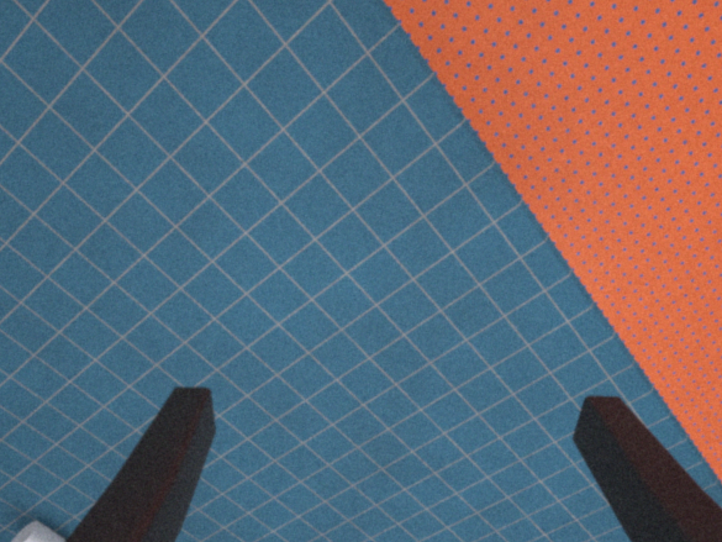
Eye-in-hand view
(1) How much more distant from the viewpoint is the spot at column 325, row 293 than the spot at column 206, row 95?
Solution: 1.1 inches.
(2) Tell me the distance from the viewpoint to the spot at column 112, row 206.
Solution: 5.7 inches.
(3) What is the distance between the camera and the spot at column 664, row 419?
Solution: 7.1 inches.
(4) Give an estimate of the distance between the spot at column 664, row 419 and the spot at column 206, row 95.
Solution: 7.7 inches.
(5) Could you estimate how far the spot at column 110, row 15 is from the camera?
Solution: 4.8 inches.
